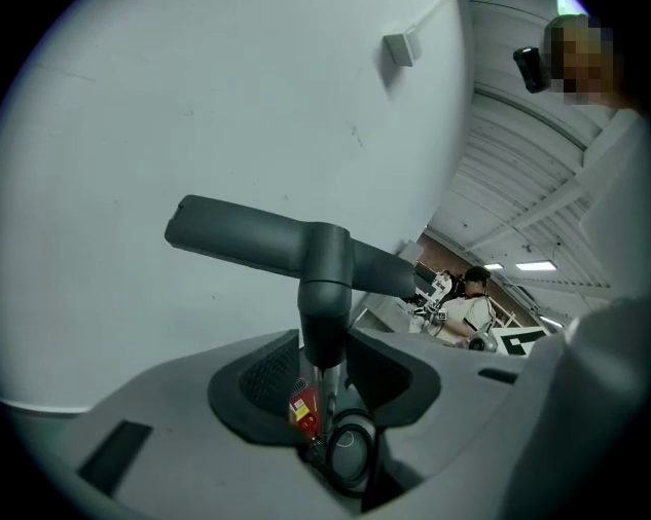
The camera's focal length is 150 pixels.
Prompt: In this picture, how far from the camera is the spot at (x=322, y=274) in cm? Tell me briefly.
Response: 8.5 cm.

Prompt: Distance from camera: which is greater, the spot at (x=372, y=168) or the dark grey T-shaped floor nozzle at (x=267, y=239)? Tell me briefly.
Response: Looks like the spot at (x=372, y=168).

Prompt: I need to know: is the spot at (x=329, y=217) over 50 cm from the camera? Write 1 for yes and 0 for no.
Response: 0

Prompt: What is the direct line distance between the dark grey T-shaped floor nozzle at (x=267, y=239) and the spot at (x=259, y=150) in cm? Tell me briefly.
Response: Looks like 17.9 cm.

Prompt: Tell which is farther away: the spot at (x=197, y=142) or the spot at (x=259, y=150). Answer in a sentence.
Response: The farther one is the spot at (x=259, y=150).

Prompt: Need the closer of the spot at (x=211, y=266) and the spot at (x=391, y=251) to the camera. Answer in a sentence.
Response: The spot at (x=211, y=266) is closer.

